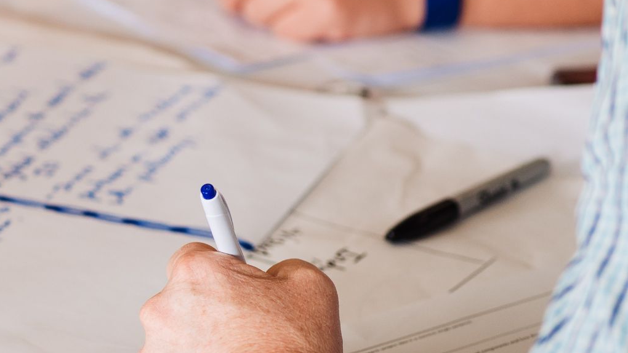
the black sharpie marker at (468, 201) z distance from camera = 88 centimetres
